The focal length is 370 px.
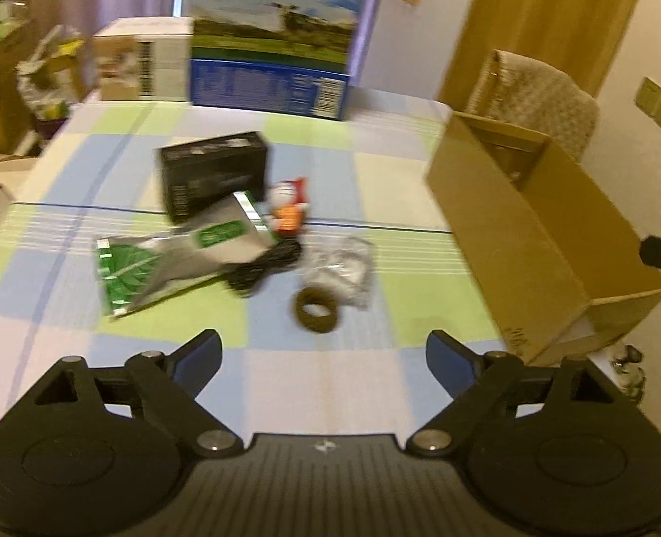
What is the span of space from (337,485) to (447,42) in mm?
955

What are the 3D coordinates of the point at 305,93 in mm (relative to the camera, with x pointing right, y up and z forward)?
(-43, 302, 587)

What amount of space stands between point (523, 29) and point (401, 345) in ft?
2.666

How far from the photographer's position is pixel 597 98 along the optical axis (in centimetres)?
78.9

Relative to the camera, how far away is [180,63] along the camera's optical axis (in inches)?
20.49

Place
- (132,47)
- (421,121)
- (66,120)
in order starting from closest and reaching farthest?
(132,47)
(421,121)
(66,120)

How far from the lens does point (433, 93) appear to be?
833mm

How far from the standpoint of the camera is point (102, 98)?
1.751ft

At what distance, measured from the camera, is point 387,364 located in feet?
1.131

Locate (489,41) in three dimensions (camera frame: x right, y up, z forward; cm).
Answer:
(37.9, 52.8, 68.7)

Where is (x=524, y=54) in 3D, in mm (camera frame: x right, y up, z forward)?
(488, 525, 710)

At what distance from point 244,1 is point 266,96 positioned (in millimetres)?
178

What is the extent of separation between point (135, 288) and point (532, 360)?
0.403m

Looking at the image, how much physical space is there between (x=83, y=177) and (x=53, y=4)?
148.8 cm

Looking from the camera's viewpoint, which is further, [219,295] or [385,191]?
[385,191]

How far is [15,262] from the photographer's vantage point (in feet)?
1.015

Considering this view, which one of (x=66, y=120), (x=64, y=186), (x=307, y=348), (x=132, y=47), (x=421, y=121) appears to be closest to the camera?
(x=307, y=348)

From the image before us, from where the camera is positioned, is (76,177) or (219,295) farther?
(76,177)

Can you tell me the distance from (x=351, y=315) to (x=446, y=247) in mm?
184

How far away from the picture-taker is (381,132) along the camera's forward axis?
643mm

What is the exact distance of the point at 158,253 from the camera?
0.323 metres

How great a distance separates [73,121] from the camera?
48.8 cm

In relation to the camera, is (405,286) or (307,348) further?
(405,286)
